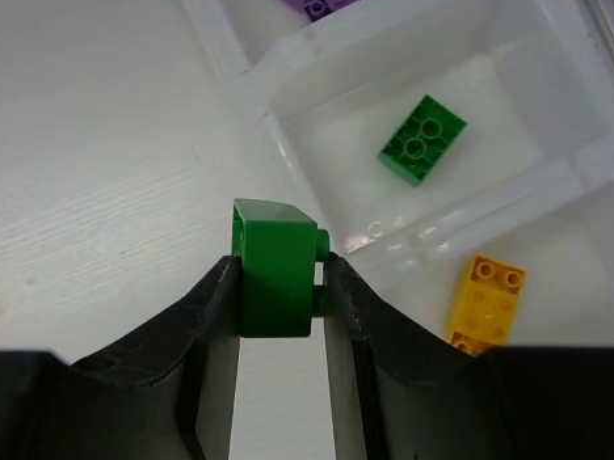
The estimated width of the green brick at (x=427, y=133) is 32 millimetres.
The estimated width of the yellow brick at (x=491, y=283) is 35 millimetres.
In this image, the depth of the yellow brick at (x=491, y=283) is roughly 304 millimetres.
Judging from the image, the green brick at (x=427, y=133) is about 50 millimetres long.
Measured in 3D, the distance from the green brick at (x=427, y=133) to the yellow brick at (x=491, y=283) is 99 millimetres.
